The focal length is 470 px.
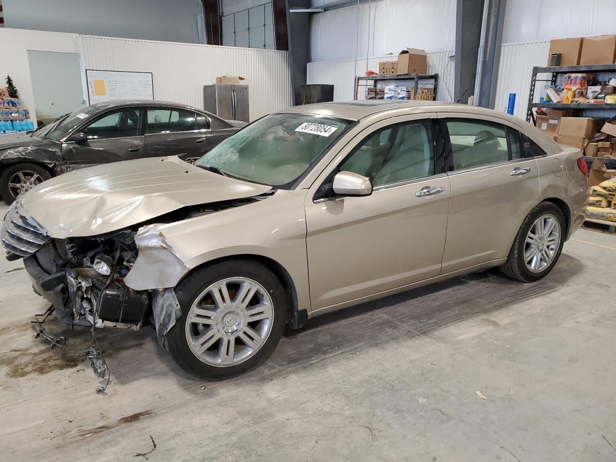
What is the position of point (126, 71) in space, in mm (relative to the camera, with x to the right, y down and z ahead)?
(-4642, -4075, 11945)

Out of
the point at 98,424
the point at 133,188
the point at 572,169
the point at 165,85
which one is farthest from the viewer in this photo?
the point at 165,85

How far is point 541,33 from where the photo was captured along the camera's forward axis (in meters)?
8.45

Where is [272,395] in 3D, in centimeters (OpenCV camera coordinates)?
(-19, 90, 255)

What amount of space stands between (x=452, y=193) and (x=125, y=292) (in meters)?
2.17

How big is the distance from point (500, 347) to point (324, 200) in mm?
1558

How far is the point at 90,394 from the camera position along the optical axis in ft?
8.27

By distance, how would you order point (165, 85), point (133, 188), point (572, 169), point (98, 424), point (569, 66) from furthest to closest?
point (165, 85), point (569, 66), point (572, 169), point (133, 188), point (98, 424)

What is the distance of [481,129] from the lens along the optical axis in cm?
355

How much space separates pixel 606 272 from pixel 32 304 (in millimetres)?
5081

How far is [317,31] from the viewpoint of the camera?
47.5ft

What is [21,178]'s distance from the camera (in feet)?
21.5

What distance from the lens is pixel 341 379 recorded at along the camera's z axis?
2.71 meters

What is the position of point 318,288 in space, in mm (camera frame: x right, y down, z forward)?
(63, 346, 2830)

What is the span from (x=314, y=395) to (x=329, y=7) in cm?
1340

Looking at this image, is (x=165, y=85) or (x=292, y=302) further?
(x=165, y=85)

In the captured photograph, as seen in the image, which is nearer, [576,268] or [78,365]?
[78,365]

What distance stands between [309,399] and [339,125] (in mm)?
1697

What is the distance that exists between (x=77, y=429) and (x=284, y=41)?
14.5 meters

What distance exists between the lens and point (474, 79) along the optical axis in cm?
948

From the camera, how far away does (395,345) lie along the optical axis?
10.1ft

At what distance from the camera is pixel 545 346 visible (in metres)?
3.12

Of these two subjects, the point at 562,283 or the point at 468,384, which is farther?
the point at 562,283
